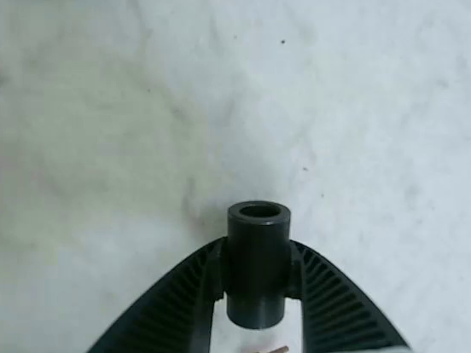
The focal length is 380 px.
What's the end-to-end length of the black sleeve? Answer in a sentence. My estimate is 4 centimeters.
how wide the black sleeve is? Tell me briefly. Something like 2 centimeters.
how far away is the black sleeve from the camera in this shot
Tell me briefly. 11 centimeters, roughly.
